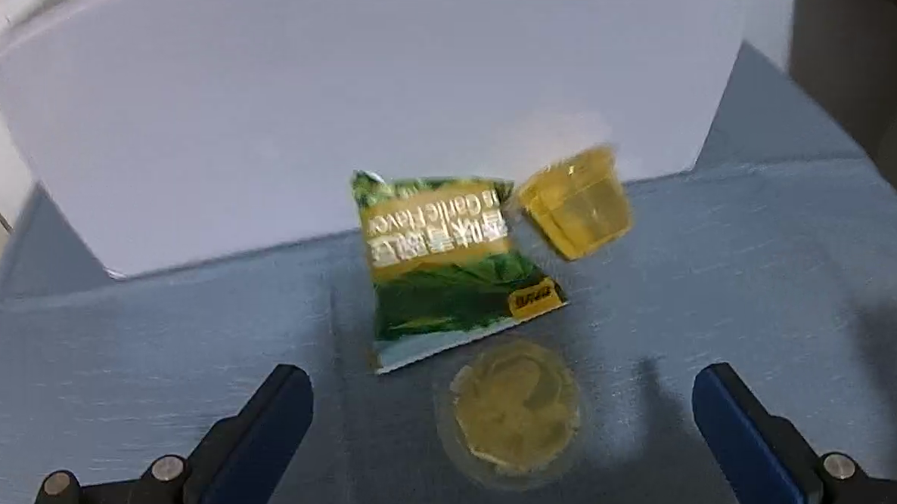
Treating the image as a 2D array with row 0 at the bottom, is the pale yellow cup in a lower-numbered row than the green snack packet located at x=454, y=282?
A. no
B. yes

A

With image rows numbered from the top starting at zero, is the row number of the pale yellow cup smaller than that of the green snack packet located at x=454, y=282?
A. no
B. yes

B

